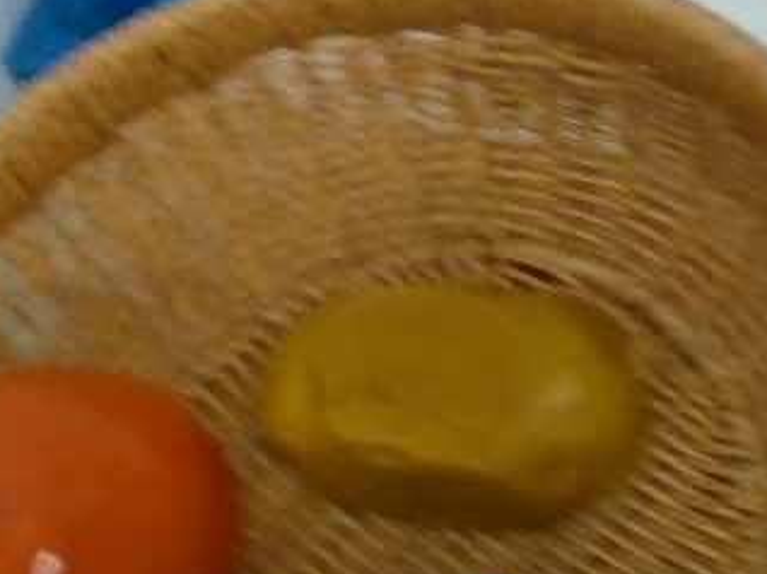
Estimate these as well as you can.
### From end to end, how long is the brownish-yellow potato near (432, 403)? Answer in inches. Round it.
I make the brownish-yellow potato near (432, 403) about 3 in.

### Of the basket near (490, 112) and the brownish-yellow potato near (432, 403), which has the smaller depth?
The brownish-yellow potato is closer.

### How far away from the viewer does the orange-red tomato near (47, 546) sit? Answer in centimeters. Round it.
Somewhere near 32 cm.

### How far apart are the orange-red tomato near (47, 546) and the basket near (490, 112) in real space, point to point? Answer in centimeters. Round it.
The distance is about 15 cm.

